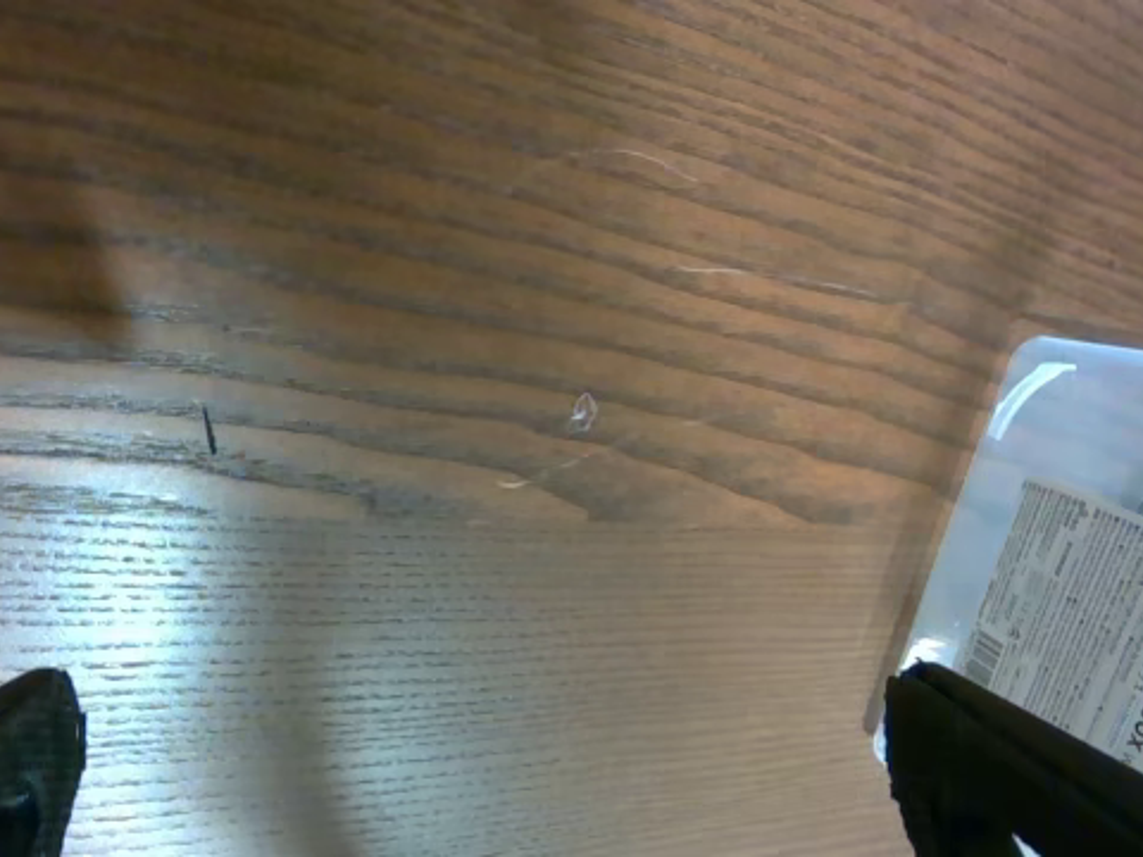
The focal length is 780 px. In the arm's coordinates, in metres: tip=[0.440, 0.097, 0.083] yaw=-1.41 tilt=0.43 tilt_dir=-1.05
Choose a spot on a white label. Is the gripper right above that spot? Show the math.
White label: at (1113, 603)
Where the gripper would land: (352, 462)
Error right in the image ≈ 0.186 m
Error up in the image ≈ -0.042 m
Image right, in the arm's axes = (cos(yaw), sin(yaw)) = (cos(-1.41), sin(-1.41)) = (0.160, -0.987)
Image up, in the arm's axes = (-sin(yaw), cos(yaw)) = (0.987, 0.160)
Move = error right × image right + error up × image up = 0.186 × (0.160, -0.987) + (-0.042) × (0.987, 0.160) = (-0.012, -0.190) m
Target = tip + move = (0.440, 0.097) + (-0.012, -0.190) = (0.428, -0.093) m
Length of the move = √((-0.012)² + (-0.190)²) = 0.190 m
Lined up (within 0.02 m)? 0.190 ≥ 0.02, so no
